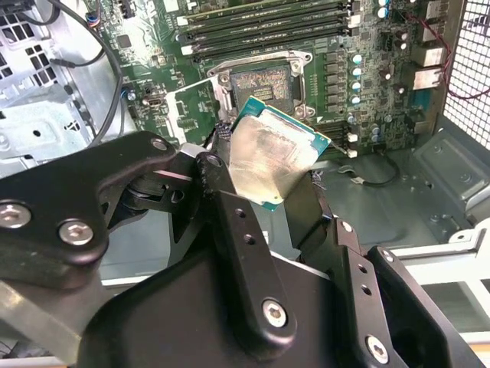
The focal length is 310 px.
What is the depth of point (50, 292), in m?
0.06
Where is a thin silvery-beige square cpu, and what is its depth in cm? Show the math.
Location: (271, 157)
Opposite edges: (231, 136), (301, 176)
Size in the image = √((301 − 231)² + (176 − 136)²) = 81 px
True size ≈ 4.0 cm
Distance = focal length × true size ÷ size in the image = 310 × 4.0 ÷ 81 = 15.3 cm
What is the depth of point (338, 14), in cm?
26.3
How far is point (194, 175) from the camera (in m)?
0.11
